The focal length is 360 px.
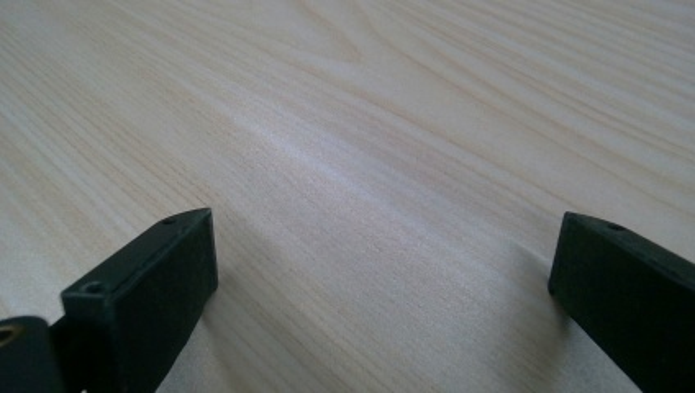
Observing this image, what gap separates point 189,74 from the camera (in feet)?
0.443

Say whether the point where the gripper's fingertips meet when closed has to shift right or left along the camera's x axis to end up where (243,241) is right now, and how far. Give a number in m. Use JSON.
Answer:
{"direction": "left", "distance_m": 0.039}

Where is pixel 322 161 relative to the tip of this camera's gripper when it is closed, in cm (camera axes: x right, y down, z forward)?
(-1.7, -1.8, 0.4)

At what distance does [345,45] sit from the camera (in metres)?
0.142

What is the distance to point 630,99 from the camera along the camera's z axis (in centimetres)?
12.8

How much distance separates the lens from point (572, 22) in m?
0.149

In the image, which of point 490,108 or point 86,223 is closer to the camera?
point 86,223

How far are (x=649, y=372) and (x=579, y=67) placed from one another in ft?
0.377

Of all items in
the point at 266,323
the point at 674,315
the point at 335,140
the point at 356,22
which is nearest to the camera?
the point at 674,315

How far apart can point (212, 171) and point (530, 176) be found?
0.102m

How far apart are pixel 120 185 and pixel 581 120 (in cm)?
15.6

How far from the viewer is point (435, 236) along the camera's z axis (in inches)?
4.10

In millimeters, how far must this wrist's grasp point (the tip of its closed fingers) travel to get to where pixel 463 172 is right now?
32

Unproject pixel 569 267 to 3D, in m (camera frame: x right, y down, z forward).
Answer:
(0.050, 0.016, 0.079)

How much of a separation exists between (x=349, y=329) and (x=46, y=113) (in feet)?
0.428

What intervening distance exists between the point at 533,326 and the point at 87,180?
0.139 m

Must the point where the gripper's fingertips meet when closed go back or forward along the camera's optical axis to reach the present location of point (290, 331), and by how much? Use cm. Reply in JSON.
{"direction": "back", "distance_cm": 2.0}

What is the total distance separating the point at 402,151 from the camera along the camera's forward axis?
11.8 centimetres

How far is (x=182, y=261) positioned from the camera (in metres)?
0.068

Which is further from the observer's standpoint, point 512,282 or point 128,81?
point 128,81

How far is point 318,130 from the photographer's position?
0.122 m

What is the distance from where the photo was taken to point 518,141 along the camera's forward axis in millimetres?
120

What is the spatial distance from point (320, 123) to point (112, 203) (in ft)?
0.232

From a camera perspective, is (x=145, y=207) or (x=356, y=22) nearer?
(x=145, y=207)

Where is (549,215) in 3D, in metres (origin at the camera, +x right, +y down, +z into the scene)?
(0.061, 0.006, 0.107)

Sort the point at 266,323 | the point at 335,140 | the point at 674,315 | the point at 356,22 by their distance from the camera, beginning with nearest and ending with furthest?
1. the point at 674,315
2. the point at 266,323
3. the point at 335,140
4. the point at 356,22

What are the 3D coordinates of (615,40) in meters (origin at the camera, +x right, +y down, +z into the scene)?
(0.109, -0.063, 0.143)
